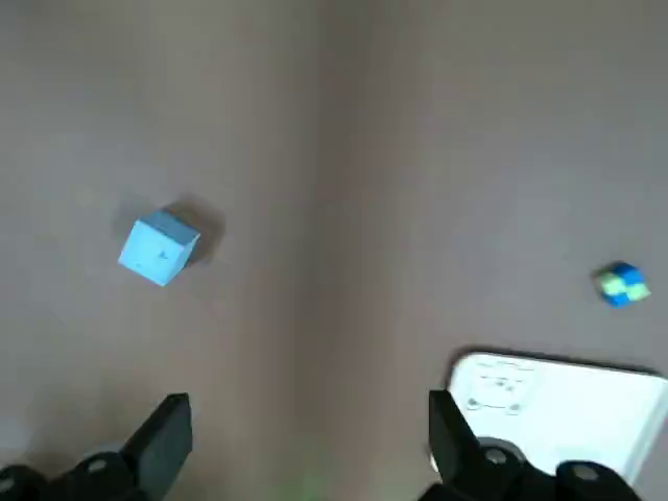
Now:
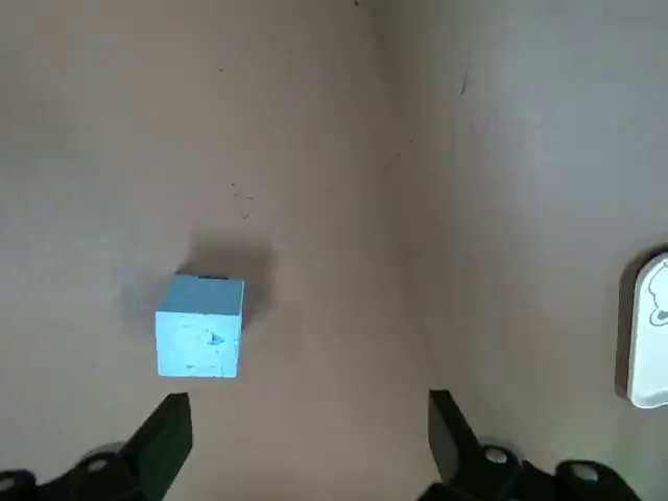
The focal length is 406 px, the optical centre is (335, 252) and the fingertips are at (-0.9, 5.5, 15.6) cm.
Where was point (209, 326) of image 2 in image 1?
[164, 245]
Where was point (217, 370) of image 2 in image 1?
[154, 276]
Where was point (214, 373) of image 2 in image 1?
[151, 277]
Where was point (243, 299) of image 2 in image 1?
[194, 244]
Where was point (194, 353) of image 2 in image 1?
[146, 258]
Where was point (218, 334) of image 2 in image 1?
[166, 253]
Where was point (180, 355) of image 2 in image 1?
[137, 255]
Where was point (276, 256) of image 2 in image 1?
[227, 228]
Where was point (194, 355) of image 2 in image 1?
[145, 259]
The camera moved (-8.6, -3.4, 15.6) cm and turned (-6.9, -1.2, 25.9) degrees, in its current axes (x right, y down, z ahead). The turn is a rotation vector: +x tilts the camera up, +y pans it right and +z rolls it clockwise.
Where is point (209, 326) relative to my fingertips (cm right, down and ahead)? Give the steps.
Match in image 1: (164, 245)
Lens distortion: small
Corrected for the turn = (164, 245) rotated by (6.9, 1.2, -25.9) degrees = (177, 271)
Disparity in y = 271 - 326 = -55 px
Pixels from centre = 271 - 252 = 19 px
Depth = (focal length * move down - pixels from centre * move ahead) / disparity = (406 * (-3.4) - 19 * 15.6) / (-55) = (-1380.4 - 296.4) / (-55) = -1676.8 / (-55) = 30.5 cm
Right of the camera = (x - centre x) * depth / focal length = (209 - 335) * 30.5 / 406 = -9.5 cm
Down from the camera = (y - centre y) * depth / focal length = (326 - 252) * 30.5 / 406 = 5.6 cm
From the fingertips = (right, down, depth) - fingertips = (-9.5, 5.6, 30.5) - (-0.9, 5.5, 15.6) = (-8.6, 0.1, 14.9) cm
Would closing now pinch that exact spot? no
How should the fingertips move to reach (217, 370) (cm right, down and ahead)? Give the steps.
Match in image 1: (154, 276)
Lens distortion: small
Corrected for the turn = (154, 276) rotated by (6.9, 1.2, -25.9) degrees = (183, 302)
Disparity in y = 302 - 370 = -68 px
Pixels from centre = 302 - 252 = 50 px
Depth = (focal length * move down - pixels from centre * move ahead) / disparity = (406 * (-3.4) - 50 * 15.6) / (-68) = (-1380.4 - 780) / (-68) = -2160.4 / (-68) = 31.8 cm
Right of the camera = (x - centre x) * depth / focal length = (217 - 335) * 31.8 / 406 = -9.2 cm
Down from the camera = (y - centre y) * depth / focal length = (370 - 252) * 31.8 / 406 = 9.2 cm
From the fingertips = (right, down, depth) - fingertips = (-9.2, 9.2, 31.8) - (-0.9, 5.5, 15.6) = (-8.3, 3.7, 16.2) cm
Would closing now pinch that exact spot? no
